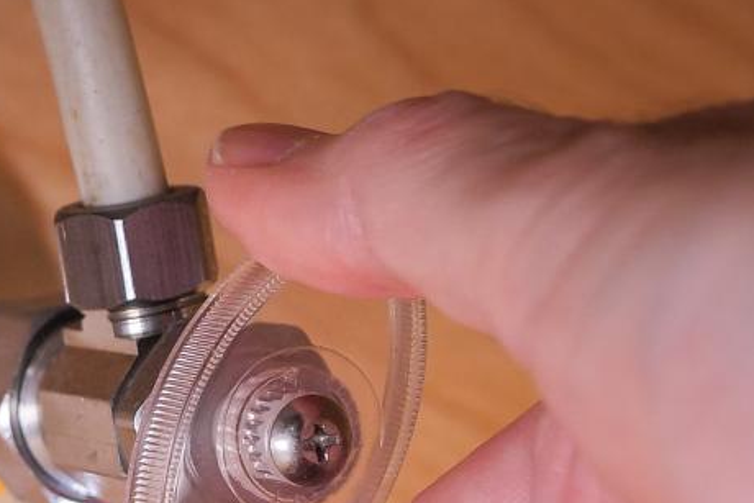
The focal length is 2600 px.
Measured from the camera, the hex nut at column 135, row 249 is 29.3 centimeters away.
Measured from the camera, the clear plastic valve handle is 28.8 centimeters away.
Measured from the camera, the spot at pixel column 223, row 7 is 38.7 centimeters away.
